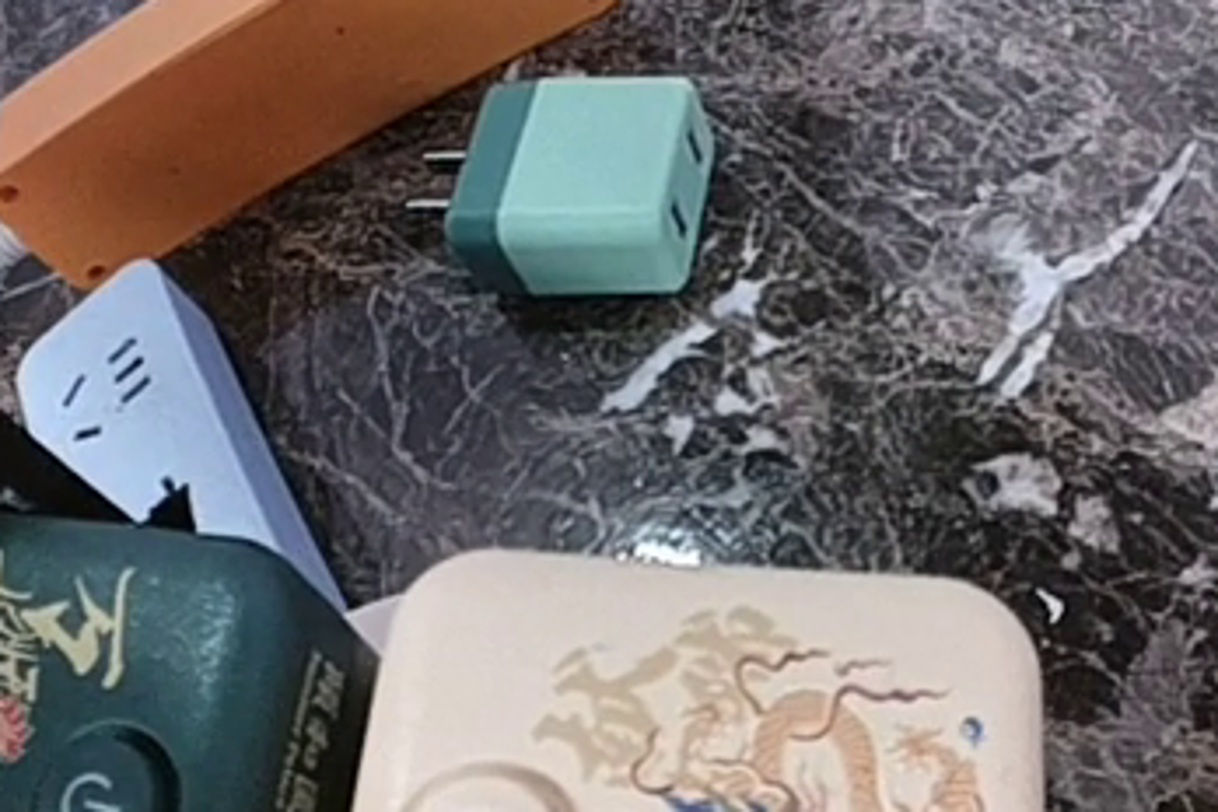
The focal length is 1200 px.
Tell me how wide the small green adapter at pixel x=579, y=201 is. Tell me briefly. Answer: It's about 5.0 centimeters across.
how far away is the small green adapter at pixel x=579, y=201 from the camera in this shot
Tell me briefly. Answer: Somewhere near 21.9 centimeters.
